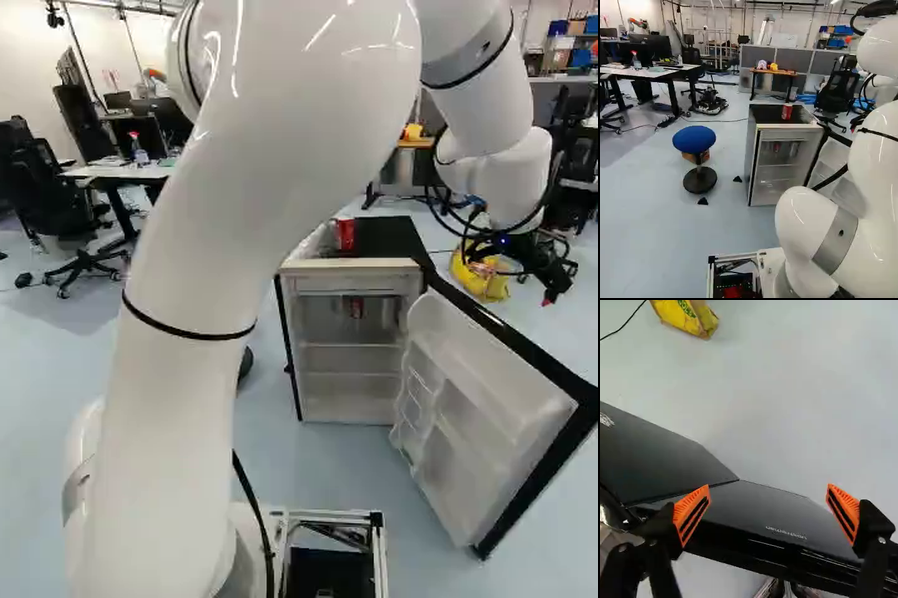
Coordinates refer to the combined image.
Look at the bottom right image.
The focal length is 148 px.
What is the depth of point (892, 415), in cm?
104.1
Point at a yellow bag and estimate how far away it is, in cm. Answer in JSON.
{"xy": [686, 315], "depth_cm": 98.6}
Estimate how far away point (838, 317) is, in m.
1.141
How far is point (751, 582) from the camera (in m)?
0.906
